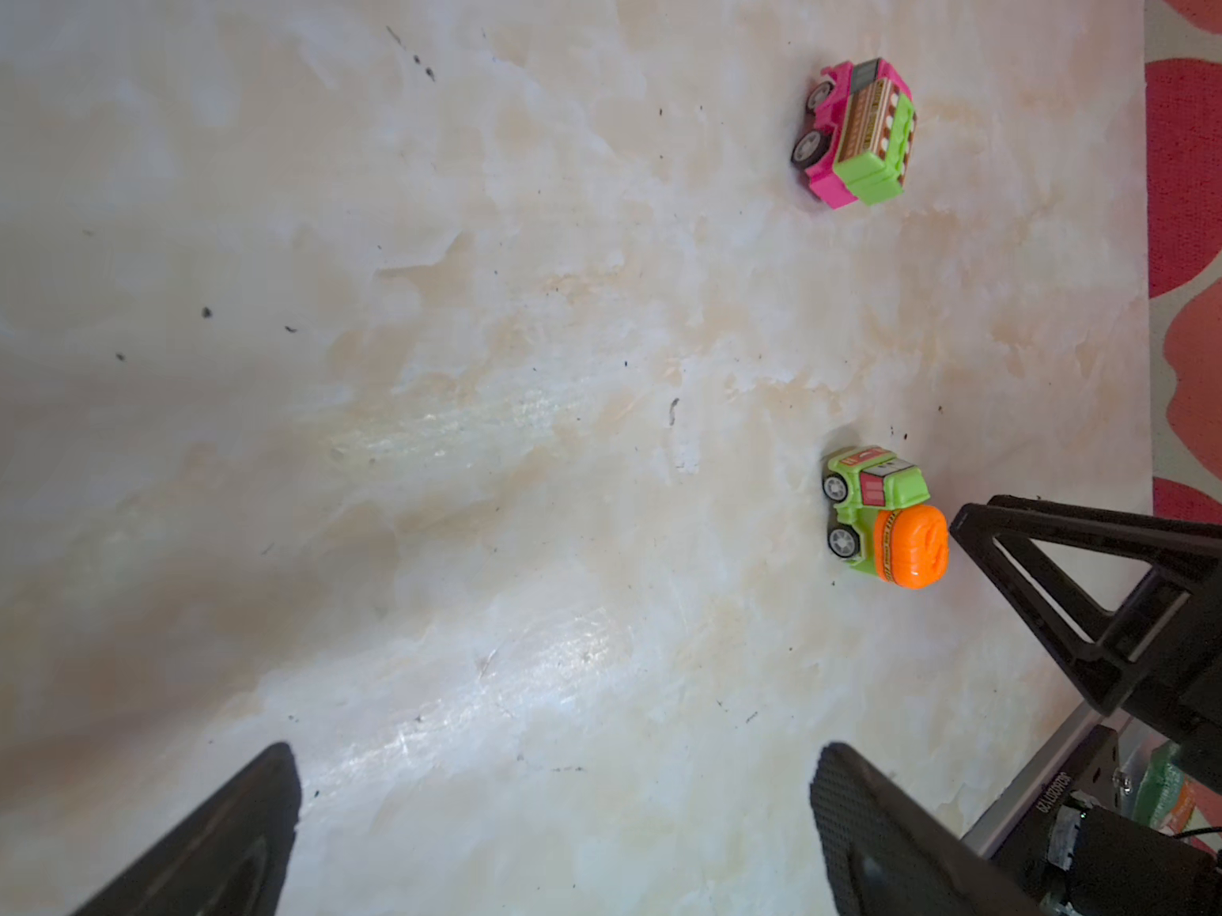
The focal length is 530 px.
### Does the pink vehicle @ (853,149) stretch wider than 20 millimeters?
yes

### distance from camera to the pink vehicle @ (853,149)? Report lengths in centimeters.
18.9 centimeters

